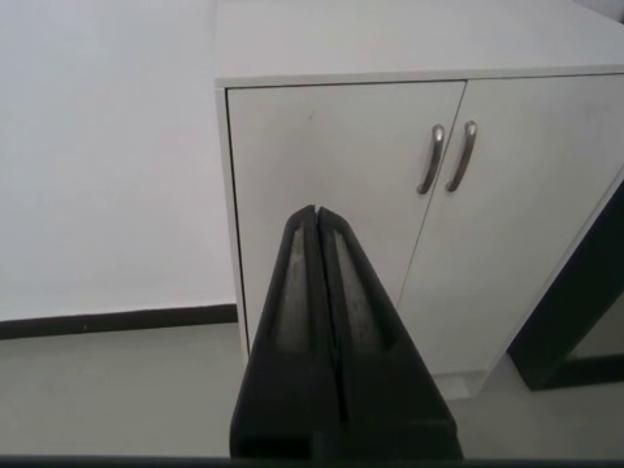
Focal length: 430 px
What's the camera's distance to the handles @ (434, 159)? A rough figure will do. 47 centimeters
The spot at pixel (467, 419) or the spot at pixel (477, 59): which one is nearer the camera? the spot at pixel (477, 59)
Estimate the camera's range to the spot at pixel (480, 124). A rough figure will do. 46 centimeters
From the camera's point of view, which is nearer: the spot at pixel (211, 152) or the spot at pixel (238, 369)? the spot at pixel (211, 152)
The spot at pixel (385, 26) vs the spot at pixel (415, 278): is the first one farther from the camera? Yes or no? no
